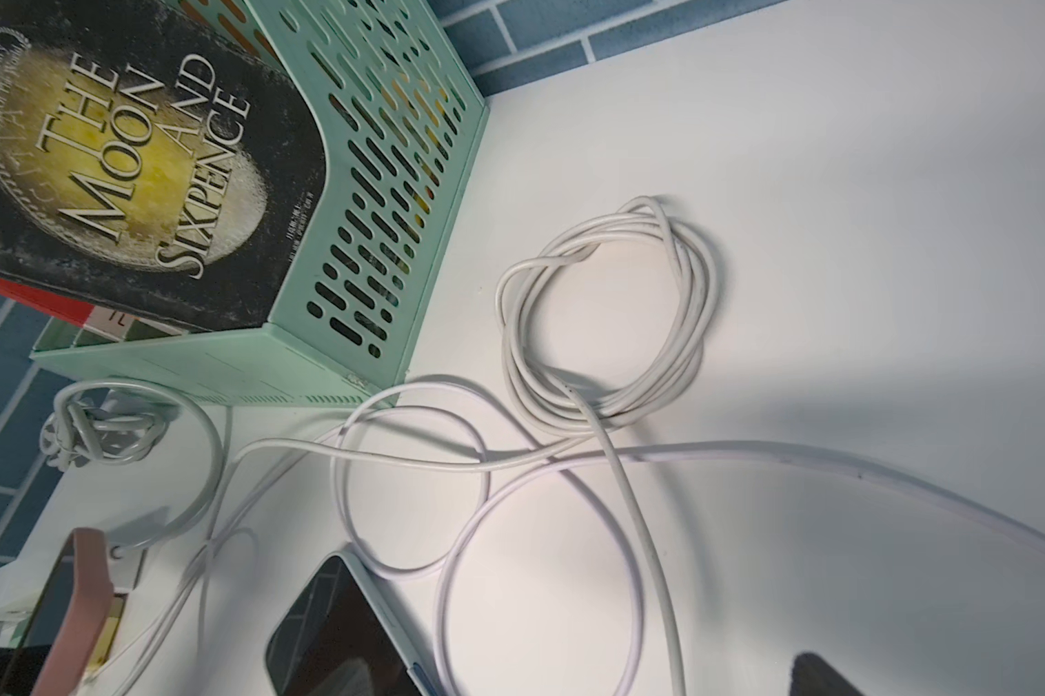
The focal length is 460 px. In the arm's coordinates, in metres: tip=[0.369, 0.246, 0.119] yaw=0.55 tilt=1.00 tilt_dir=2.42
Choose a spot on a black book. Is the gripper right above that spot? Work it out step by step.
Black book: at (114, 156)
Going straight down, the gripper lands at: (679, 669)
Offset right in the image: about -0.230 m
Offset up in the image: about 0.211 m
Image right, in the arm's axes = (cos(yaw), sin(yaw)) = (cos(0.55), sin(0.55)) = (0.853, 0.523)
Image up, in the arm's axes = (-sin(yaw), cos(yaw)) = (-0.523, 0.853)
Move = offset right * image right + offset up * image up = -0.230 * (0.853, 0.523) + 0.211 * (-0.523, 0.853) = (-0.307, 0.060) m
New position = tip + move = (0.369, 0.246) + (-0.307, 0.060) = (0.062, 0.306) m
Distance to move = sqrt((-0.307)^2 + 0.060^2) = 0.313 m
Lined up (within 0.02 m)? 0.313 >= 0.02, so no
